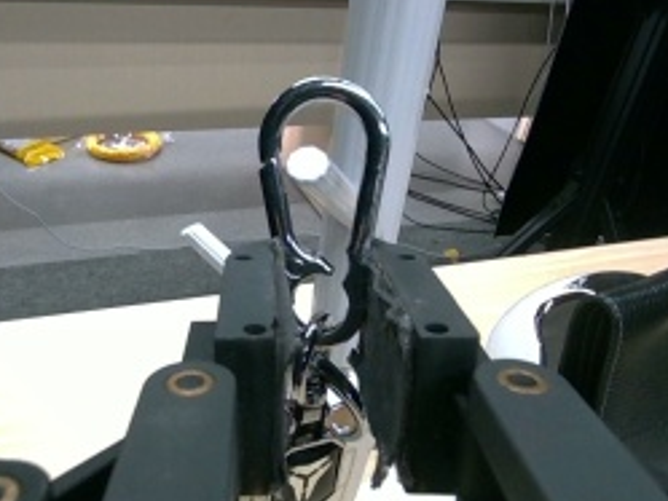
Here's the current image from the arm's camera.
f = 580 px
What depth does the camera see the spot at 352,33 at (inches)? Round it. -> 5
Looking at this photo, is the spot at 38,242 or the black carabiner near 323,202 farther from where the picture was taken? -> spot at 38,242
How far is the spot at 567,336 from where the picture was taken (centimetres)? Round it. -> 23
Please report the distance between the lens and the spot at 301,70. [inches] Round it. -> 57
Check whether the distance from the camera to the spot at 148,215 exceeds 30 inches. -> Yes
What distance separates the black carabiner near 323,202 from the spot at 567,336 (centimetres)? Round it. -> 15
